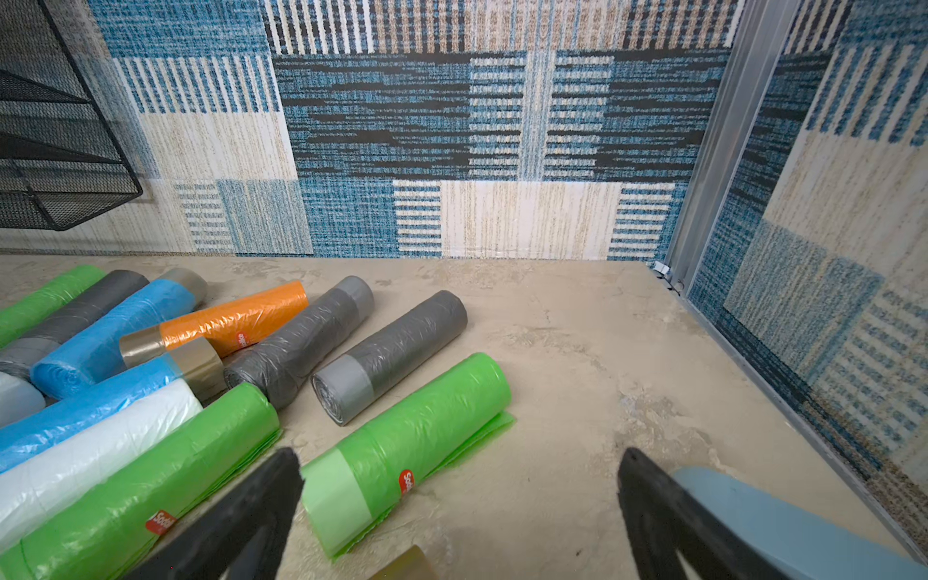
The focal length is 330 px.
Which horizontal direction in the image must a gripper holding the dark grey roll seen at (x=353, y=381) go to deliver it to the green roll seen at (x=94, y=540), right or left?
left

Is the green roll seen at (x=94, y=540) the wrong answer to 'which is more to the right in this image, the green roll seen at (x=94, y=540) or the dark grey roll seen at (x=353, y=381)?'
yes

Which of left or right would make the claim 'the white roll seen at (x=75, y=476) isn't on the gripper's ___' the truth, judging by the camera view?
right

